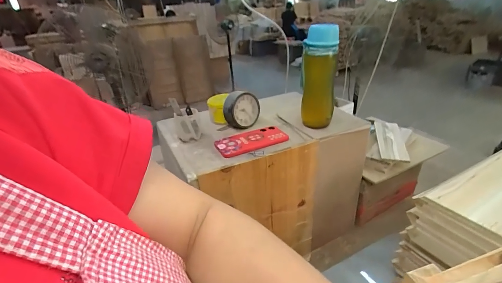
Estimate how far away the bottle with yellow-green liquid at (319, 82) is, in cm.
64.6
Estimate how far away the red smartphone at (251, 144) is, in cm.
62.1
